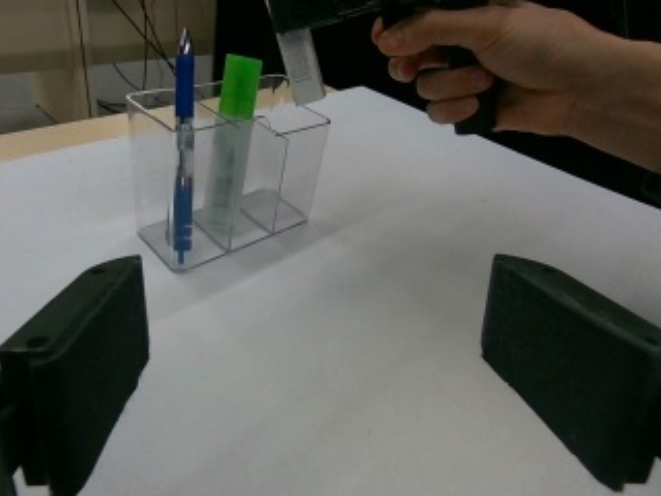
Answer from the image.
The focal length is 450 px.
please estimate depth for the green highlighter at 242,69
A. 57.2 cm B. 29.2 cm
B
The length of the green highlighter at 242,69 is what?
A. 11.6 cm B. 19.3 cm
A
